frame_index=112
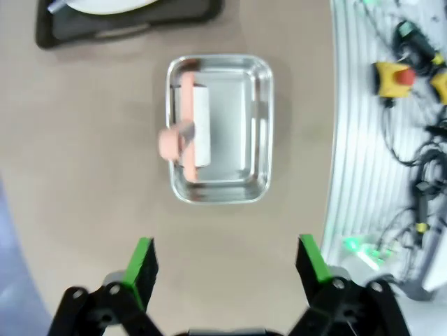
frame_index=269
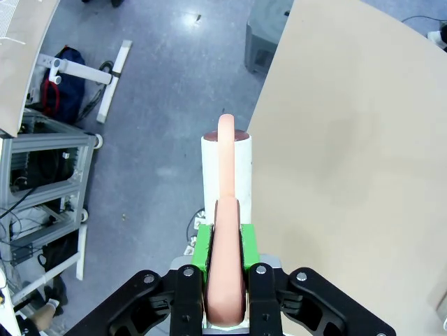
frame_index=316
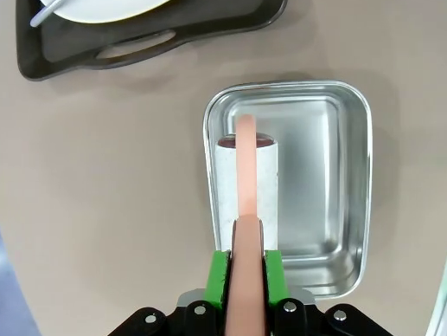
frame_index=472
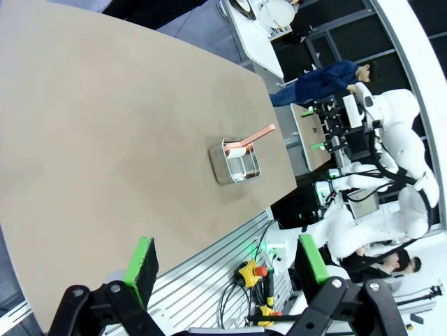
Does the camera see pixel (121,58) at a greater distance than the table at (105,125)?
Yes.
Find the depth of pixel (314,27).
Maybe 4229mm.
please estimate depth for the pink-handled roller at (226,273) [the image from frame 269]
Somewhere near 113mm.
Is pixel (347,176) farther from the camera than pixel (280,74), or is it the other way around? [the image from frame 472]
It's pixel (347,176).
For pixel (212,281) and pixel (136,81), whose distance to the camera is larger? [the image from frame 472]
Pixel (212,281) is farther.
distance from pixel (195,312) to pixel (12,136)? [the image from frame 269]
Just about 1045mm.
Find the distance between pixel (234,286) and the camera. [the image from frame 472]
Estimated at 849mm.
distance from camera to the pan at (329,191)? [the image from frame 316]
Close to 288mm.
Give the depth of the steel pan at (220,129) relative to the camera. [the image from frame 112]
I'd estimate 360mm.
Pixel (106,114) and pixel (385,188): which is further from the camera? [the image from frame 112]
Pixel (385,188) is the more distant one.
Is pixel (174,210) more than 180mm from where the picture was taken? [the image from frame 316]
Yes.
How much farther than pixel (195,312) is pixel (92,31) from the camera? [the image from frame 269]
That's about 1244mm.
